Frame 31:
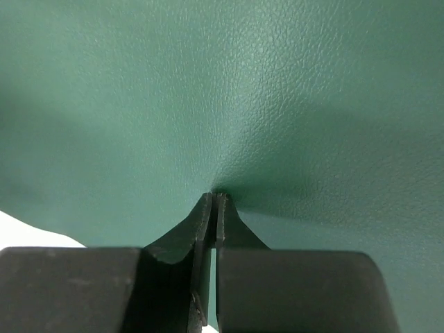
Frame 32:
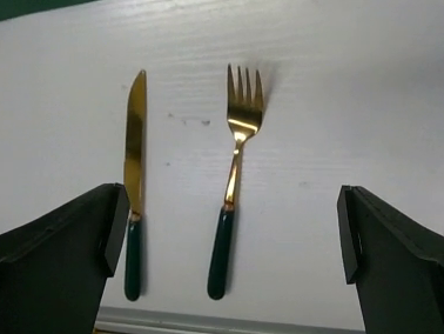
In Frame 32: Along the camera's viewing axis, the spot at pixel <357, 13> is 10 inches out.
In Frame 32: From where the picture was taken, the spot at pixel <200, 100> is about 12 inches away.
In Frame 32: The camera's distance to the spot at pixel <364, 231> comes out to 5 inches.
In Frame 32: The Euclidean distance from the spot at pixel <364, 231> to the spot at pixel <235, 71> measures 7 inches.
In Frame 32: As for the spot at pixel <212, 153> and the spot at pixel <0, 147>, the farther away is the spot at pixel <0, 147>.
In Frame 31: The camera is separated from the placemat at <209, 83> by 5 inches.
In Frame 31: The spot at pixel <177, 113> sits 6 inches from the camera.
